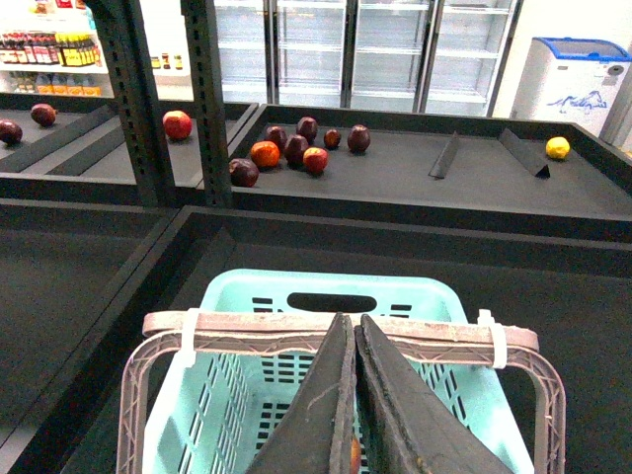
in the picture how much farther away the surface at (257, 110) is than the surface at (371, 347)
148.5 centimeters
Quick check: how far is the surface at (312, 126) from the basket at (415, 295)?
116.5 centimeters
Distance of the basket at (415, 295) from camera < 20 centimeters?
no
Length of the straight line joining the surface at (371, 347) and the surface at (243, 423)?
48.1 centimeters
Q: distance between the surface at (209, 215) and the surface at (257, 110)?
86.5 centimeters
Estimate how far from the lens the surface at (112, 325) is.
56.5 centimeters
